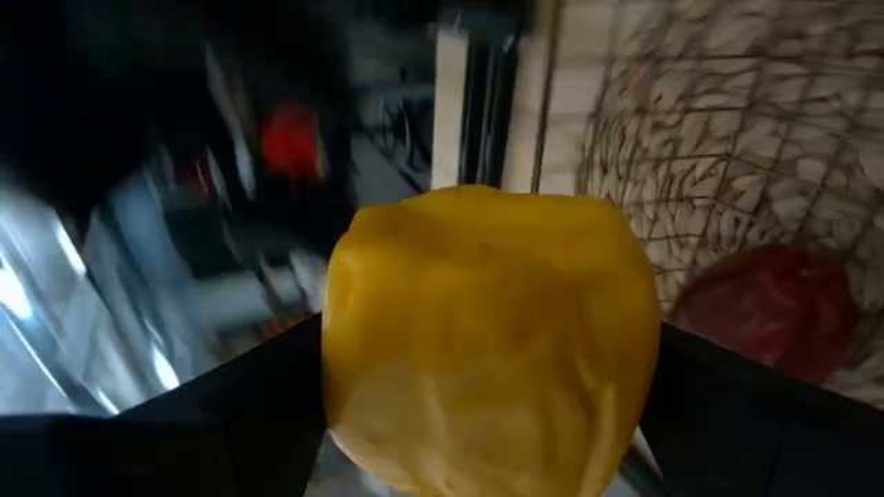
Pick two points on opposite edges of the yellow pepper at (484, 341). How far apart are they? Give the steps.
Physical span ~ 6.2 cm
Edge pixels: (322, 341), (656, 341)
Apparent span = 656 - 322 = 334 px
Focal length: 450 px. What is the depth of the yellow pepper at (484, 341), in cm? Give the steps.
Depth = focal length * physical span / apparent span = 450 * 6.2 / 334 = 8.4 cm
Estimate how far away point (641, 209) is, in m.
0.345
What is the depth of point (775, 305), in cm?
21.5
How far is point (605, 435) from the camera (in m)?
0.081
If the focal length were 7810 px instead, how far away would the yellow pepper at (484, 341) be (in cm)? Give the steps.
Depth = focal length * physical span / apparent span = 7810 * 6.2 / 334 = 145.0 cm
